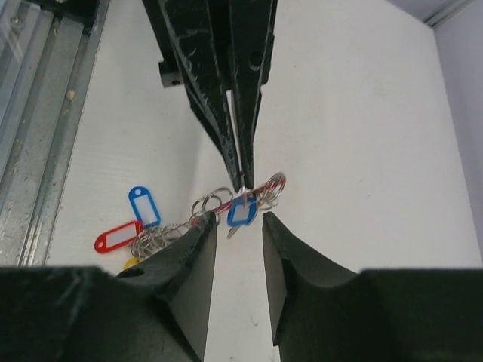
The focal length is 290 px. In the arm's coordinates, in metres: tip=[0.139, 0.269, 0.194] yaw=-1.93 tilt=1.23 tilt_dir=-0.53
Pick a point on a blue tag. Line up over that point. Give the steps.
Blue tag: at (143, 205)
Where the gripper would land: (166, 248)
Offset right in the picture ≈ -0.027 m
Offset up in the picture ≈ 0.042 m
Picture right, in the arm's axes = (cos(yaw), sin(yaw)) = (cos(-1.93), sin(-1.93)) = (-0.352, -0.936)
Picture up, in the arm's axes = (-sin(yaw), cos(yaw)) = (0.936, -0.352)
Move = offset right × picture right + offset up × picture up = -0.027 × (-0.352, -0.936) + 0.042 × (0.936, -0.352) = (0.049, 0.010) m
Goal = tip + move = (0.139, 0.269) + (0.049, 0.010) = (0.188, 0.279) m
Length of the move = √(0.049² + 0.010²) = 0.050 m
Lined up before moving (within 0.02 m)? 0.050 ≥ 0.02, so no
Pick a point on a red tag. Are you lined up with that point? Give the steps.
Red tag: at (118, 235)
Where the gripper would land: (166, 248)
Offset right in the picture ≈ -0.048 m
Offset up in the picture ≈ 0.010 m
Picture right, in the arm's axes = (cos(yaw), sin(yaw)) = (cos(-1.93), sin(-1.93)) = (-0.352, -0.936)
Picture up, in the arm's axes = (-sin(yaw), cos(yaw)) = (0.936, -0.352)
Move = offset right × picture right + offset up × picture up = -0.048 × (-0.352, -0.936) + 0.010 × (0.936, -0.352) = (0.026, 0.041) m
Goal = tip + move = (0.139, 0.269) + (0.026, 0.041) = (0.165, 0.310) m
Length of the move = √(0.026² + 0.041²) = 0.049 m
Lined up (within 0.02 m)? 0.049 ≥ 0.02, so no
